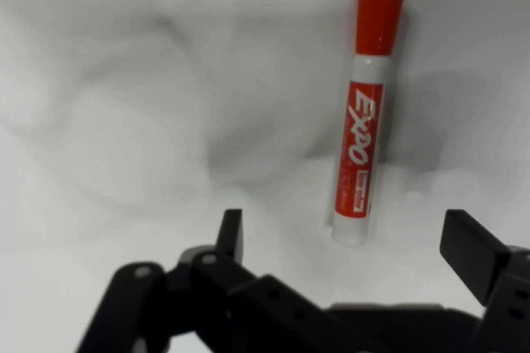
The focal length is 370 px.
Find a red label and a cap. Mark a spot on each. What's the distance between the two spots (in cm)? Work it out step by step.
Red label: pixel (366, 93), depth ≈ 16.3 cm
Cap: pixel (375, 33), depth ≈ 15.5 cm
Gap across the image ≈ 2.4 cm
Depth gap = 16.3 - 15.5 = 0.8 cm
Total distance = √(gap across the image² + depth gap²) = √(2.4² + 0.8²) = 2.5 cm
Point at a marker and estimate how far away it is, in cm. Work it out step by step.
Location: (357, 202)
Edges: (345, 118), (382, 123)
Apparent span = √((382 - 345)² + (123 - 118)²) = 37 px
Physical span ≈ 1.7 cm
Depth = focal length · physical span / apparent span = 370 · 1.7 / 37 = 17.0 cm
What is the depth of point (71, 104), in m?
0.189
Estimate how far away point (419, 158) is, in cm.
18.7
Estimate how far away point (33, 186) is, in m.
0.210
